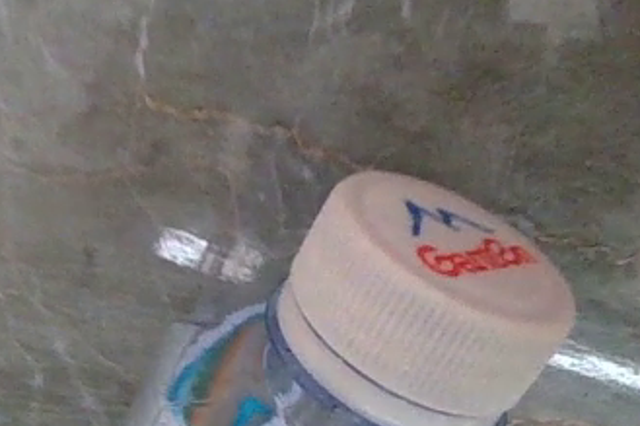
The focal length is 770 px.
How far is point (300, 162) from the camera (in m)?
0.118
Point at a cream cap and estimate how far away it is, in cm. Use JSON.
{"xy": [417, 296], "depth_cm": 7.8}
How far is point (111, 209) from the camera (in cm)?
12.7
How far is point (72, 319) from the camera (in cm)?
13.9
